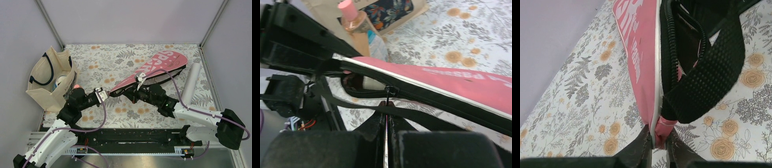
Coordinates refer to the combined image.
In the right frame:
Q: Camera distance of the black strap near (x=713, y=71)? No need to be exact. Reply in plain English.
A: Roughly 7 cm.
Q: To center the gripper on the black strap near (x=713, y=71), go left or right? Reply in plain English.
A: I'm going with right.
